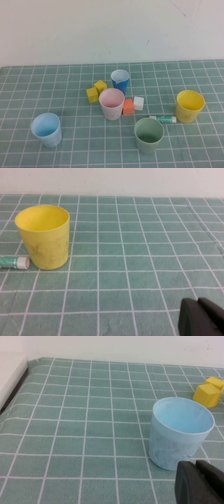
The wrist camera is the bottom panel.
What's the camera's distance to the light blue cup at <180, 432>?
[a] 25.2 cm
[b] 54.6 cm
a
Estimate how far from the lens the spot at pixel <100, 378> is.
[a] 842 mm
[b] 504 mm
b
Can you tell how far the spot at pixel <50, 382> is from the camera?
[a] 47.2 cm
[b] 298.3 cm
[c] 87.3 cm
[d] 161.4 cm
a
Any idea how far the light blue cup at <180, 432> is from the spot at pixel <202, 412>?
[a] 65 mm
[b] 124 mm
a
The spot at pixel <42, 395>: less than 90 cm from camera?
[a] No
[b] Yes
b
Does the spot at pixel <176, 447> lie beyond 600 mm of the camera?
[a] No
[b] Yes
a
